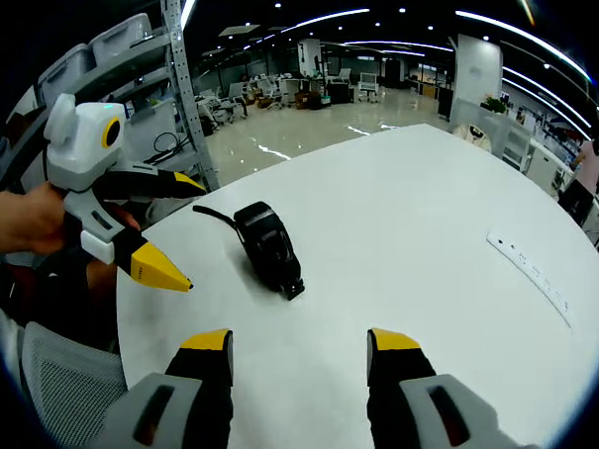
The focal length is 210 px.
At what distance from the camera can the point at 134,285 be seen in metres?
0.260

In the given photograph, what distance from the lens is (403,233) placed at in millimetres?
290

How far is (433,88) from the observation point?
13.354 ft

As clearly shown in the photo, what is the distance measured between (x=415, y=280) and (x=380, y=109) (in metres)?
4.833

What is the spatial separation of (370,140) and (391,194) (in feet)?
0.944

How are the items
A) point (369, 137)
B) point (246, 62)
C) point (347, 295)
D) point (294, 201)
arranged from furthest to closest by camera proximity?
point (246, 62) → point (369, 137) → point (294, 201) → point (347, 295)

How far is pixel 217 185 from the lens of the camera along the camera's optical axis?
92.1 centimetres

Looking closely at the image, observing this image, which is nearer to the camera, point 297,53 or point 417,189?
point 417,189

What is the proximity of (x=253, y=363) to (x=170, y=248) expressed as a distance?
0.801ft

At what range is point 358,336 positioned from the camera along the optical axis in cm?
19.0

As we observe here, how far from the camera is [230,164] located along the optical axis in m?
2.387

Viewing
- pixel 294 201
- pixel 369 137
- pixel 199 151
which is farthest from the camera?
pixel 199 151

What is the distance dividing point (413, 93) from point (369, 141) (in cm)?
624.4

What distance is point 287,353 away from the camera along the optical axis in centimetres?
18.5

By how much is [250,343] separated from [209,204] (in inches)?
11.59

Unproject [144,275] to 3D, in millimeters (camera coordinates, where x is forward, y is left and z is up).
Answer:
(123, 117, -37)

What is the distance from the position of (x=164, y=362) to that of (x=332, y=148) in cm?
57.7

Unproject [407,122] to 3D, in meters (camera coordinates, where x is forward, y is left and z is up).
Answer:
(3.293, -2.045, 1.987)

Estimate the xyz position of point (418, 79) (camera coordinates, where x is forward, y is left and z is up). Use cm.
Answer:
(436.3, -346.7, 435.7)

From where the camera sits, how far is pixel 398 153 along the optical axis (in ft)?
1.640

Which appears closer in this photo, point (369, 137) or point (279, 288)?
point (279, 288)

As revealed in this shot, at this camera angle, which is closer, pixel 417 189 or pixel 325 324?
pixel 325 324

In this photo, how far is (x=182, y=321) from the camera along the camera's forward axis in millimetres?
215
